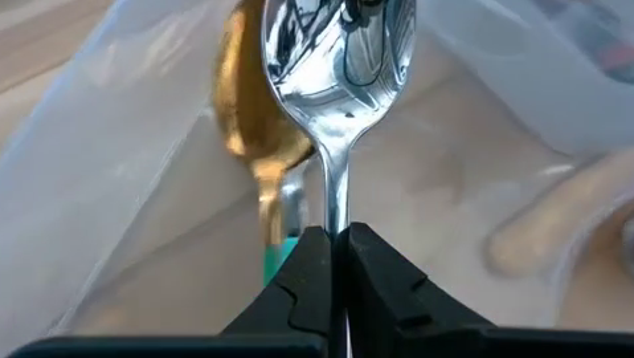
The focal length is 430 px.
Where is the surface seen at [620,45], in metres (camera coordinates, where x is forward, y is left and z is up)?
(0.136, -0.093, 0.041)

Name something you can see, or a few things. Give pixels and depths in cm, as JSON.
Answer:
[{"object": "silver spoon", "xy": [342, 17], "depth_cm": 10.0}]

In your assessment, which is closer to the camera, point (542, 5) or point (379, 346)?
point (379, 346)

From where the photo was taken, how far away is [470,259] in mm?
185

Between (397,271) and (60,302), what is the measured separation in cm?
12.9

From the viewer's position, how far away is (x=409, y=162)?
187 mm

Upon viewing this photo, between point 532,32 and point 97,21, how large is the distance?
6.60 inches

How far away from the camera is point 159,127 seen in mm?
165

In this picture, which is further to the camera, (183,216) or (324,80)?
(183,216)

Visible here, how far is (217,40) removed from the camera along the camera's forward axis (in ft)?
0.58

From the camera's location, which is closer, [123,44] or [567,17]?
[567,17]

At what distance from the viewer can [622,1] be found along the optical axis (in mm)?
127

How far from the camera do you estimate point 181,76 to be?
0.17 m

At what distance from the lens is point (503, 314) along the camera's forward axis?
18.4 cm

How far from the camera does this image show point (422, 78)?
0.640 feet

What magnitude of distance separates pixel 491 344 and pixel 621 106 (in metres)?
0.15

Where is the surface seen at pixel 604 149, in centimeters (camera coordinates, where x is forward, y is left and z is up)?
(18.2, -11.8, 1.2)

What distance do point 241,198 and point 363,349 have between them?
102 mm
